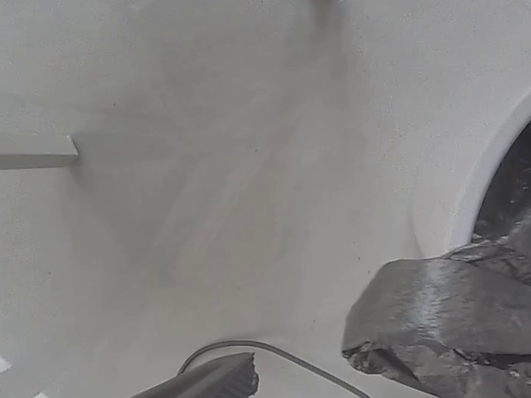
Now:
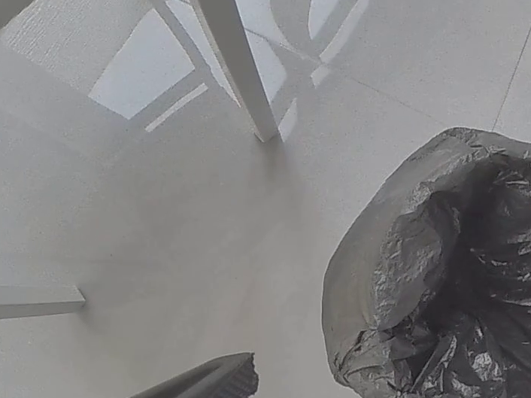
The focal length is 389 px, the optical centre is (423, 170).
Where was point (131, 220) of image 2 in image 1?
[143, 66]
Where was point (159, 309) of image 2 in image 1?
[161, 174]
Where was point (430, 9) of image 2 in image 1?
out of view
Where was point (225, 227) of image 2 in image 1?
[252, 87]
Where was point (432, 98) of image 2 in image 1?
out of view
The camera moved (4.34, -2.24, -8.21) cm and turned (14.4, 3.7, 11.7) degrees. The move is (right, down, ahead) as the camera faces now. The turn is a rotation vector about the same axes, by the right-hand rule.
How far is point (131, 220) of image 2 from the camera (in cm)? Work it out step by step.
Same point in image 1: (143, 66)
Lens distortion: too large to triangulate
Depth by eye ≈ 41.4 cm
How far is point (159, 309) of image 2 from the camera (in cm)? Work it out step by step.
Same point in image 1: (161, 174)
Lens distortion: too large to triangulate
Depth by eye ≈ 39.8 cm
